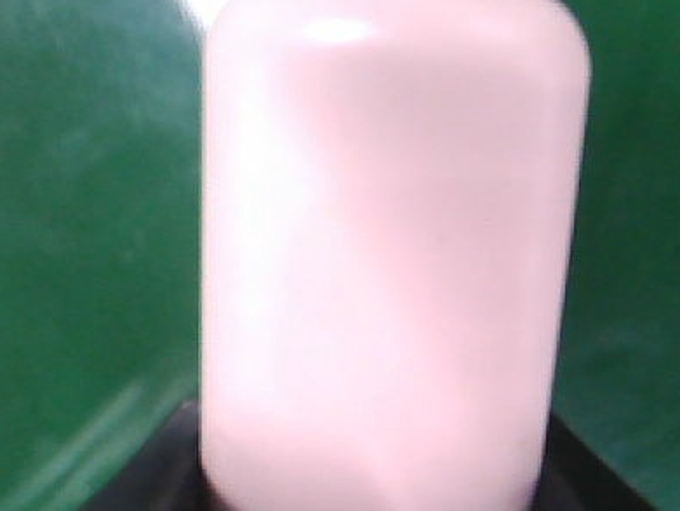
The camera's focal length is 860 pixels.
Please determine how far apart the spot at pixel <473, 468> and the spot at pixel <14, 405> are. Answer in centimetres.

20.0 cm

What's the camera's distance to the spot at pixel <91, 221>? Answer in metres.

0.238 m

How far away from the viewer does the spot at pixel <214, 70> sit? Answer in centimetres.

9.4 cm

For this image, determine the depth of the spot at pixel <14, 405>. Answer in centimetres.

25.8 cm

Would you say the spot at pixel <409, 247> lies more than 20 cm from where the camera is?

no

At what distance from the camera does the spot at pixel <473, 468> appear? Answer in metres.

0.092 m

